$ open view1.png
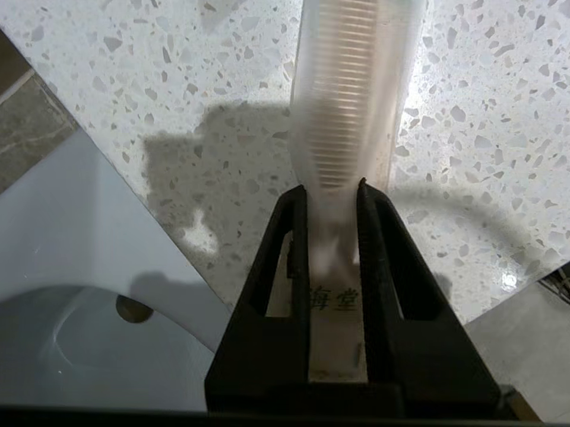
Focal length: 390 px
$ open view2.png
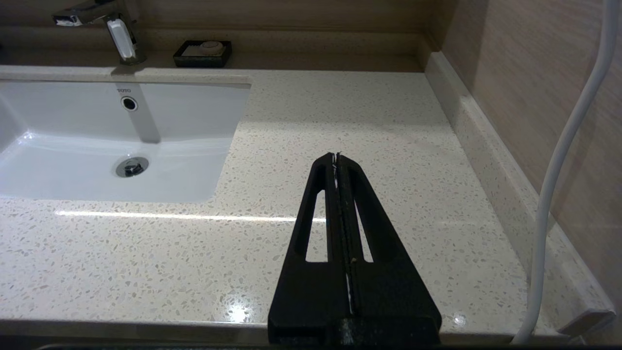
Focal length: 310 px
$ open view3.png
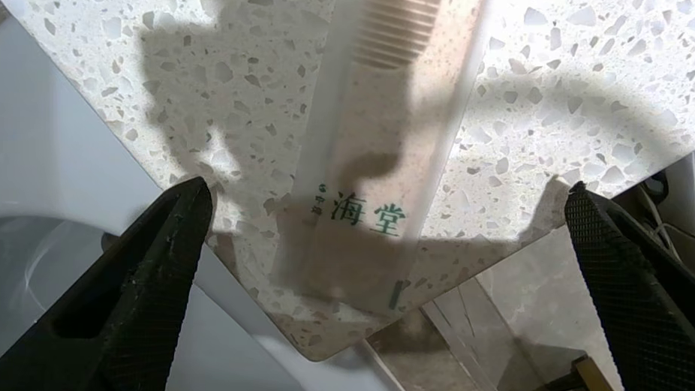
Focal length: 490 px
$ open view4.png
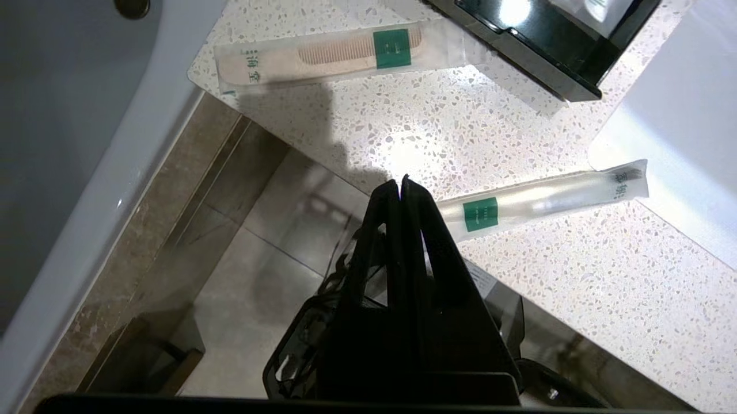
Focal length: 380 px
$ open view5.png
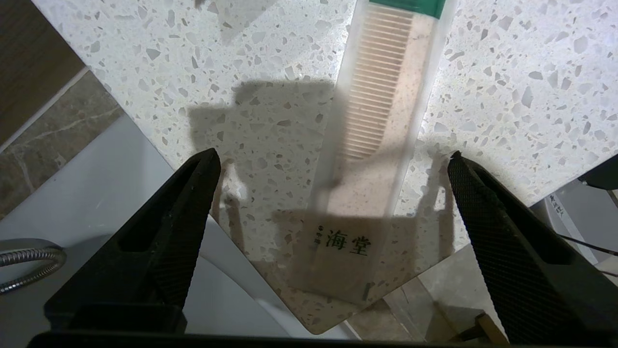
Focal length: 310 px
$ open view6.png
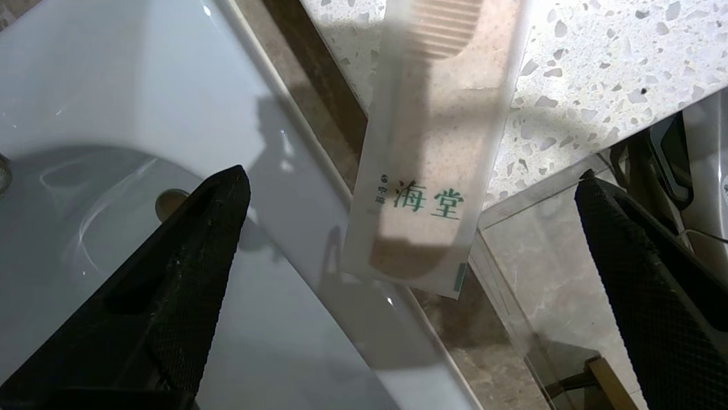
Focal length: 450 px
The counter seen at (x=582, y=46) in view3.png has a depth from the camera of 0.12 metres.
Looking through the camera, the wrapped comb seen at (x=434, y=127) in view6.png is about 0.13 metres away.
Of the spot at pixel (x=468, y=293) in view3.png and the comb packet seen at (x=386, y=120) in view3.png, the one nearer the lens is the comb packet seen at (x=386, y=120) in view3.png.
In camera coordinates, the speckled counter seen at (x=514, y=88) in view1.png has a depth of 0.12 metres.
